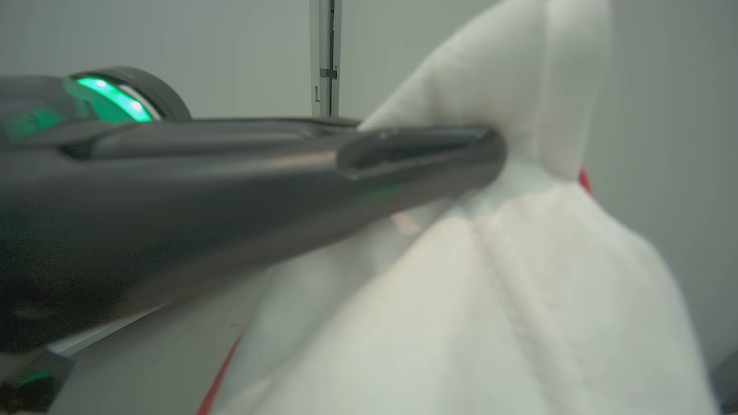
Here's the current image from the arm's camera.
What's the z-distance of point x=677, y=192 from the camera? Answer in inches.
approx. 16.4 inches
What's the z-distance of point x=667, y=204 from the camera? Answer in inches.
approx. 16.8 inches
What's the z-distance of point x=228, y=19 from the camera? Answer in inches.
approx. 19.3 inches
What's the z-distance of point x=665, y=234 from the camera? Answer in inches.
approx. 17.4 inches
